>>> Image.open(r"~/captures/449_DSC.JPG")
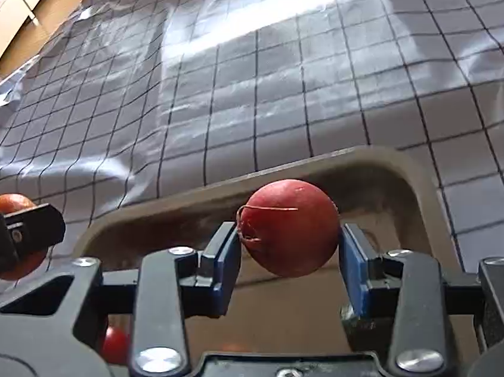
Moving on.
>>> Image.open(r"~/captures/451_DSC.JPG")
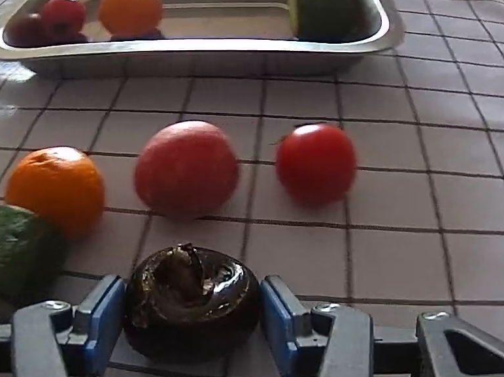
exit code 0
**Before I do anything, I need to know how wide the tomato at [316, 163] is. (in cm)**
Approximately 3.3 centimetres.

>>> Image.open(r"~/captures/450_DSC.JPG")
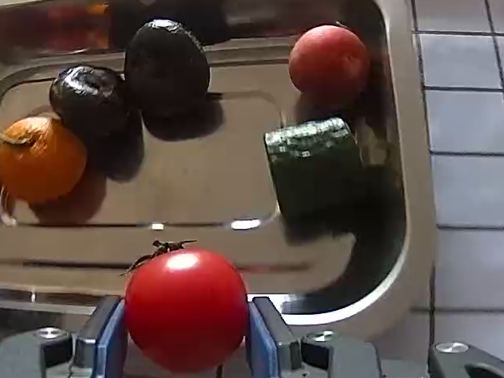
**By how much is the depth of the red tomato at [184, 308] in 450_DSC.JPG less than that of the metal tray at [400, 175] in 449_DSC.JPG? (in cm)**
12.8 centimetres.

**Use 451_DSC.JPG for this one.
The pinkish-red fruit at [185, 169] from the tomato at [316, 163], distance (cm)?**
Approximately 5.1 centimetres.

